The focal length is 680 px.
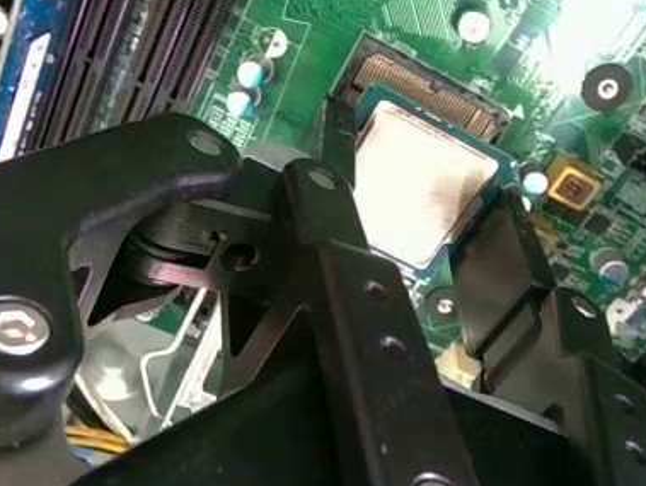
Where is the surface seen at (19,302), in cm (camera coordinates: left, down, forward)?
(3.0, 0.6, 6.8)

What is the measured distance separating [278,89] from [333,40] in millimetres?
18

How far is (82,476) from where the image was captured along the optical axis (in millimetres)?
62

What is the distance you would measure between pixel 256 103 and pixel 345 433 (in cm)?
11.3

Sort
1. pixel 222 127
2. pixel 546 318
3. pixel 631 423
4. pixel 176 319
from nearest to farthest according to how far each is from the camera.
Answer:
pixel 631 423, pixel 546 318, pixel 222 127, pixel 176 319

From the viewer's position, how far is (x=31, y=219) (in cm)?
7.8

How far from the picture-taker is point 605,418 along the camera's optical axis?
88mm

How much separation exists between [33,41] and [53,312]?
0.301 feet

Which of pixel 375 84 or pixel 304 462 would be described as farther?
pixel 375 84

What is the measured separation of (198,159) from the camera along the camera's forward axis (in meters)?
0.104

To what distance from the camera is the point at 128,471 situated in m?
0.061

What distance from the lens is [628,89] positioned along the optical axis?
15.9cm

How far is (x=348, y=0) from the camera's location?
154 mm

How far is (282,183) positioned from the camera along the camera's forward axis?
11.3 cm

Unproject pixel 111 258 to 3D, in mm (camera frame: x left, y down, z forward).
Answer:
(29, 2, 94)

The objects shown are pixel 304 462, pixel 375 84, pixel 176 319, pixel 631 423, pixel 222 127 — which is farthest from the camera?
pixel 176 319

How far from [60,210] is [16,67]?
7.3cm

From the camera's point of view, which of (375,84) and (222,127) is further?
(222,127)

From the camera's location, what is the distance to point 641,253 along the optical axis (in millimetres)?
184

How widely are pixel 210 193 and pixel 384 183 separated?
5.4cm

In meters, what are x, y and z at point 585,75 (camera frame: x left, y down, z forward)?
(-0.064, -0.041, 0.159)

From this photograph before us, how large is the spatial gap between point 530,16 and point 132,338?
15.4cm

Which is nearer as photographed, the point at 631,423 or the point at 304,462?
the point at 304,462
